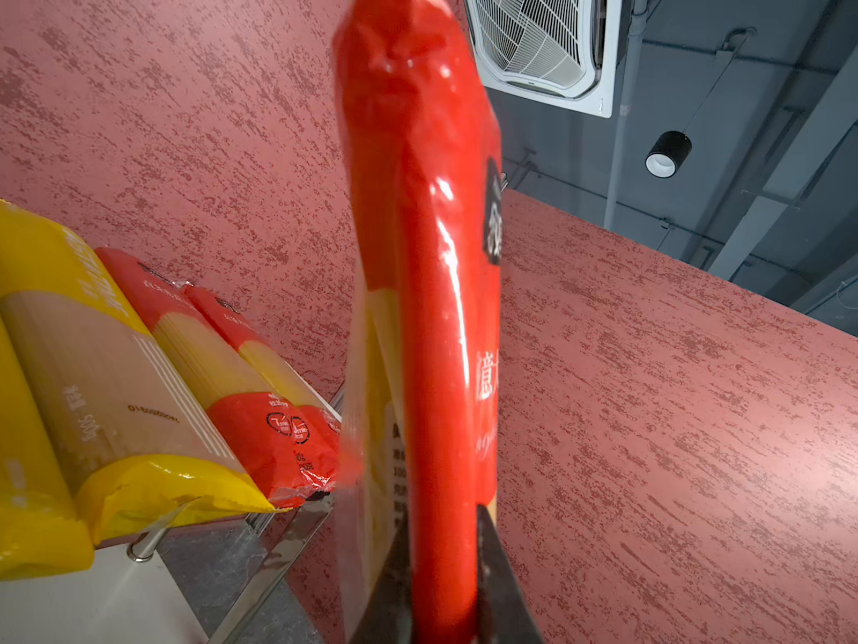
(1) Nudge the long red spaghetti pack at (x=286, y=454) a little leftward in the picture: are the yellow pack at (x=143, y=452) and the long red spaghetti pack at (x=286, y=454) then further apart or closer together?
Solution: Closer together.
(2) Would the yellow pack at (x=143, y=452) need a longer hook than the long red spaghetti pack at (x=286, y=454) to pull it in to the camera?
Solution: No.
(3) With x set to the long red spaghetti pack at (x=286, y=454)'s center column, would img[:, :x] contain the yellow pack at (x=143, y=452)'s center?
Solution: Yes.
